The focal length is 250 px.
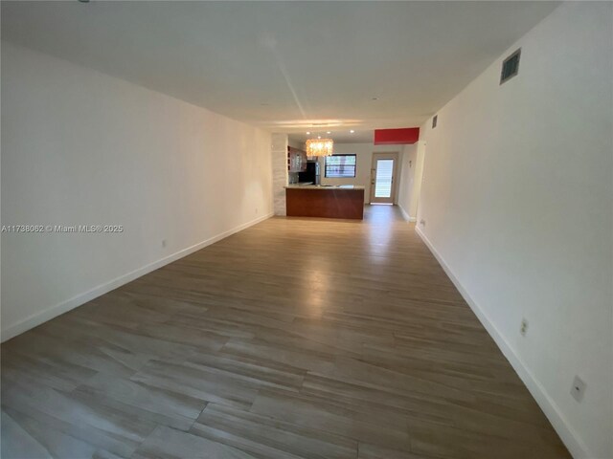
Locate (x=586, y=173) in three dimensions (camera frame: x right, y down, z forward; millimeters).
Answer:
(1411, -282, 1272)

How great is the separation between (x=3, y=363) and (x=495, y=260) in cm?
393

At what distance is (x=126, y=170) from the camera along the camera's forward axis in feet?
9.89

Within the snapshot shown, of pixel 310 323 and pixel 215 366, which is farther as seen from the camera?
pixel 310 323

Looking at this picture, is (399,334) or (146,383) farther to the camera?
(399,334)

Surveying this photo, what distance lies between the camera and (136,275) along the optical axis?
3.25m

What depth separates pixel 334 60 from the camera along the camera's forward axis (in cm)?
234

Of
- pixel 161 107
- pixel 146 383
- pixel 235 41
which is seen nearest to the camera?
pixel 146 383

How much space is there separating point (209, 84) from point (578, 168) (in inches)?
134

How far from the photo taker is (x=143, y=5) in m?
1.56

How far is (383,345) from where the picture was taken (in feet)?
6.74

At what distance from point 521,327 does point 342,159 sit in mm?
8986

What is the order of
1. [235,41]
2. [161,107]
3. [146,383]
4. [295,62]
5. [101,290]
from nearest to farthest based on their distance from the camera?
1. [146,383]
2. [235,41]
3. [295,62]
4. [101,290]
5. [161,107]

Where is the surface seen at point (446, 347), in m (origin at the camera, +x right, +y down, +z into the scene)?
(1.13, 0.95, 2.03)

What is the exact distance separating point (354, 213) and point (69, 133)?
19.6ft

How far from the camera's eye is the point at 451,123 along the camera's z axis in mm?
3658

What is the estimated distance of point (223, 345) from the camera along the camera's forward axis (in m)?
2.06

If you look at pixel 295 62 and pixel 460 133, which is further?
pixel 460 133

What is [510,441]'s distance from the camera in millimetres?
1338

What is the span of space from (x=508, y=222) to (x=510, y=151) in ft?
1.85

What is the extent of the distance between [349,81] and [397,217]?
5167 mm

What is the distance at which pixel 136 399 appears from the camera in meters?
1.58

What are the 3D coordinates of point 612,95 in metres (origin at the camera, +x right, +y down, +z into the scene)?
(1.41, -0.62, 1.16)
